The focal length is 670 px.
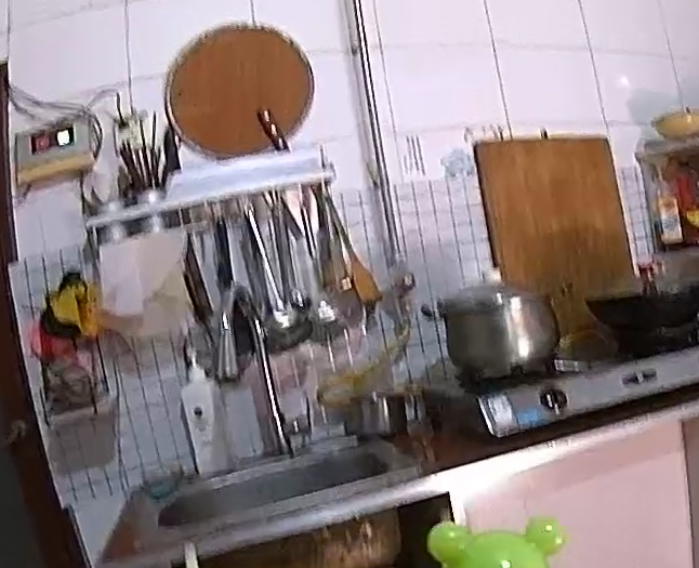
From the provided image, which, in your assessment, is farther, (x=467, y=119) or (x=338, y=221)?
(x=467, y=119)

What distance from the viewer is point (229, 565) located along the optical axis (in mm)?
1079

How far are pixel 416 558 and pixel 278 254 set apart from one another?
769mm

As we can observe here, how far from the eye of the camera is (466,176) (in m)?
1.769

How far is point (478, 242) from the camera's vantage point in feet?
5.756

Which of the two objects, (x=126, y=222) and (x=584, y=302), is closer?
(x=126, y=222)

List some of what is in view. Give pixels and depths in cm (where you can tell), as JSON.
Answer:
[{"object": "kitchen counter", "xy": [598, 423], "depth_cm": 118.1}, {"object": "wall rack", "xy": [248, 179], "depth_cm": 158.9}, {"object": "sink", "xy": [275, 487]}, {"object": "pot", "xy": [496, 331], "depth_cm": 133.0}]

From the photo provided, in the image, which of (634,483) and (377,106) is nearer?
(634,483)

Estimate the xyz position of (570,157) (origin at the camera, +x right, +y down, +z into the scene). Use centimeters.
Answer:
(61.2, -38.2, 182.6)

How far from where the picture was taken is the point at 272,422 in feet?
5.125

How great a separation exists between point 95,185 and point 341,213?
618 mm

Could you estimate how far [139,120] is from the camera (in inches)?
62.05

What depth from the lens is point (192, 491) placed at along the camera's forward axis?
52.90 inches

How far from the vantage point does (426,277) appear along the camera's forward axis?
1699 mm

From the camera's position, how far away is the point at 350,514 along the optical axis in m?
1.034

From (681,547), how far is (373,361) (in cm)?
85.3

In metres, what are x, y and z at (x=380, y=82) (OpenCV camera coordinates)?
(0.062, -0.541, 1.736)

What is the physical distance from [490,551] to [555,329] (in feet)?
4.324
